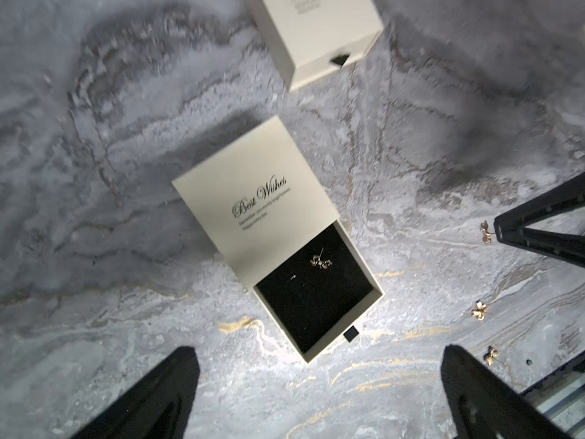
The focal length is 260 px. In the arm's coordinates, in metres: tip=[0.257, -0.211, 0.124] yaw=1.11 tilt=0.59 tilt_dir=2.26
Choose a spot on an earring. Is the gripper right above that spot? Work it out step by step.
Earring: at (317, 262)
Where the gripper would land: (288, 299)
Offset right in the picture ~ 0.021 m
Offset up in the picture ~ 0.025 m
Picture right, in the arm's axes = (cos(yaw), sin(yaw)) = (cos(1.11), sin(1.11)) = (0.445, 0.896)
Picture up, in the arm's axes = (-sin(yaw), cos(yaw)) = (-0.896, 0.445)
Move = offset right * picture right + offset up * picture up = 0.021 * (0.445, 0.896) + 0.025 * (-0.896, 0.445) = (-0.013, 0.030) m
Goal = tip + move = (0.257, -0.211) + (-0.013, 0.030) = (0.244, -0.181) m
Distance to move = sqrt((-0.013)**2 + 0.030**2) = 0.033 m
Lined up (within 0.02 m)? 0.033 >= 0.02, so no
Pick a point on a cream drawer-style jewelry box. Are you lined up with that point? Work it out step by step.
Cream drawer-style jewelry box: at (253, 194)
Where the gripper would land: (288, 299)
Offset right in the picture ~ -0.025 m
Offset up in the picture ~ 0.068 m
Picture right, in the arm's axes = (cos(yaw), sin(yaw)) = (cos(1.11), sin(1.11)) = (0.445, 0.896)
Picture up, in the arm's axes = (-sin(yaw), cos(yaw)) = (-0.896, 0.445)
Move = offset right * picture right + offset up * picture up = -0.025 * (0.445, 0.896) + 0.068 * (-0.896, 0.445) = (-0.072, 0.008) m
Goal = tip + move = (0.257, -0.211) + (-0.072, 0.008) = (0.185, -0.203) m
Distance to move = sqrt((-0.072)**2 + 0.008**2) = 0.072 m
Lined up (within 0.02 m)? 0.072 >= 0.02, so no
